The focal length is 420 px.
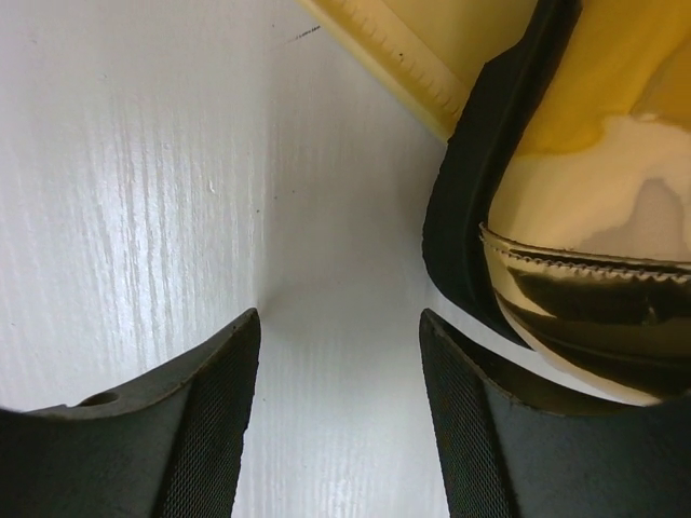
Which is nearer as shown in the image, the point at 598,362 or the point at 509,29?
the point at 598,362

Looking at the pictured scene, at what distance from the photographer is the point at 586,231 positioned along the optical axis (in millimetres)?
79

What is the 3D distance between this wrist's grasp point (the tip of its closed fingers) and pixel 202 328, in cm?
4.9

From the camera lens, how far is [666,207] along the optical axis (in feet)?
0.234

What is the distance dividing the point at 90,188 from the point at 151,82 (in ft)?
0.129

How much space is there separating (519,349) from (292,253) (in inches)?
3.93

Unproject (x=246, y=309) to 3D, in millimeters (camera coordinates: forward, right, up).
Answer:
(152, -35, -18)

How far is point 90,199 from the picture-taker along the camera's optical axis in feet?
0.446

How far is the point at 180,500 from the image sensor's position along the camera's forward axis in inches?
3.02

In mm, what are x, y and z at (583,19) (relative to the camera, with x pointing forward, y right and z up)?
(96, 55, 55)

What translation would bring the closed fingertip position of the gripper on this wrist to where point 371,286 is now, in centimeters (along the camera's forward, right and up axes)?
(0.6, 1.2, 1.1)

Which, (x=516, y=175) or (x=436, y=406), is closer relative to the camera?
(x=516, y=175)

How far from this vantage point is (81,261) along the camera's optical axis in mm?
141

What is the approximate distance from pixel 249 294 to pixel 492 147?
9.3 centimetres

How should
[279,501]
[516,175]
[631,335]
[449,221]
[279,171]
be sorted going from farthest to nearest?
1. [279,501]
2. [279,171]
3. [449,221]
4. [516,175]
5. [631,335]

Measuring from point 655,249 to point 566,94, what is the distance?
0.139ft

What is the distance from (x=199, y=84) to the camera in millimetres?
130

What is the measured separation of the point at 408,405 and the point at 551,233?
0.359 ft

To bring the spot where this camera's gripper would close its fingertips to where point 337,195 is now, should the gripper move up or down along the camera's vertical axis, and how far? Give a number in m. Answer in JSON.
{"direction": "up", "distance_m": 0.043}

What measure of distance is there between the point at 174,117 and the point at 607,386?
0.136 meters

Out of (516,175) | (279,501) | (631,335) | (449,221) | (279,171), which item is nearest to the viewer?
(631,335)

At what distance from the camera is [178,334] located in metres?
0.152

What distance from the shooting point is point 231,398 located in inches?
4.32

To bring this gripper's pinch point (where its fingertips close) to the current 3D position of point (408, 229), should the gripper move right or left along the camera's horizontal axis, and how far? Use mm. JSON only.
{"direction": "right", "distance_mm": 25}

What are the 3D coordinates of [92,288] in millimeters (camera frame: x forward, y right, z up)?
(144, -86, -10)

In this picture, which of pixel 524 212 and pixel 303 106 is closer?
pixel 524 212

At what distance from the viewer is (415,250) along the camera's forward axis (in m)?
0.154
